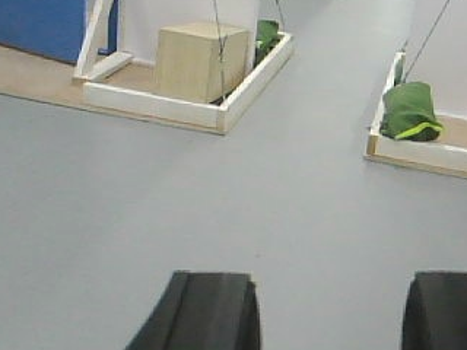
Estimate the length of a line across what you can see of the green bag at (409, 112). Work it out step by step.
Real size ≈ 18.0 cm
Edges: (384, 112), (434, 112)
Size in pixels = 434 − 384 = 50 px
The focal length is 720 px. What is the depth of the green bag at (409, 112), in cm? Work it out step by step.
Depth = focal length × real size / size in pixels = 720 × 18.0 / 50 = 259.2 cm
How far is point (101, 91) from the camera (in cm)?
266.7
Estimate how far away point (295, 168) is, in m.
2.42
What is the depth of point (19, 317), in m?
1.56
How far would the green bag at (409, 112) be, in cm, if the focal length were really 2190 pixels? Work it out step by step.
Depth = focal length × real size / size in pixels = 2190 × 18.0 / 50 = 788.4 cm
